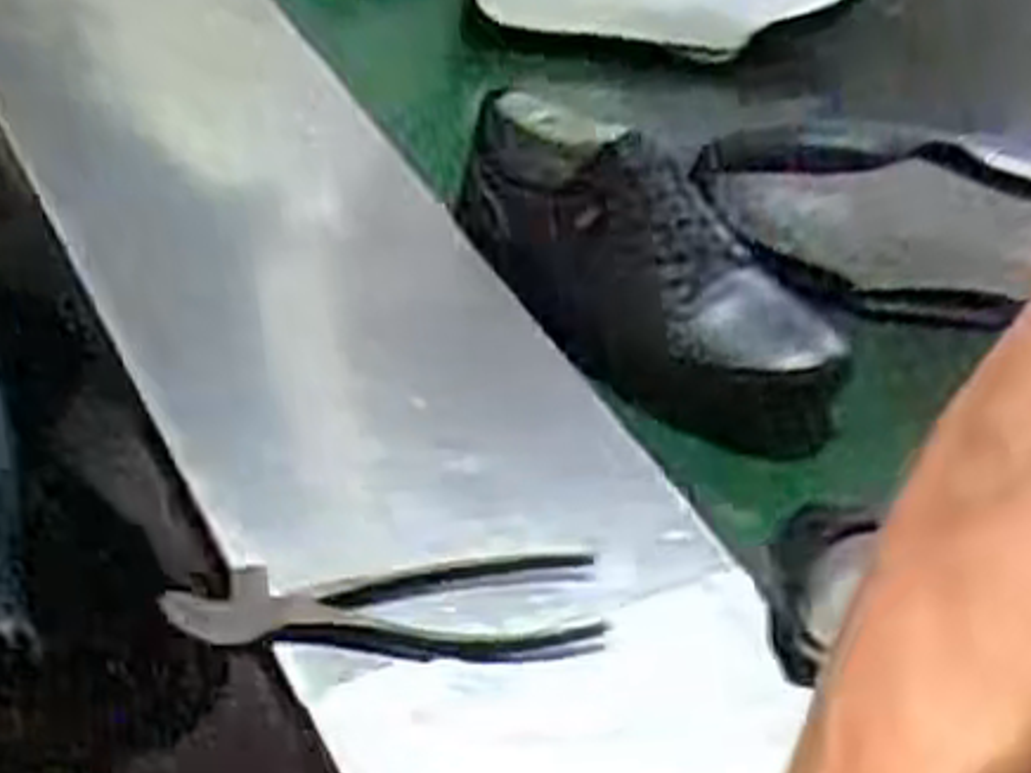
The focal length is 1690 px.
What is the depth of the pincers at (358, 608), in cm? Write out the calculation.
Edge pixels: (190, 638), (600, 619)
True size ≈ 18.7 cm
Apparent size = √((600 − 190)² + (638 − 619)²) = 410 px
Distance = focal length × true size ÷ apparent size = 1690 × 18.7 ÷ 410 = 77.1 cm
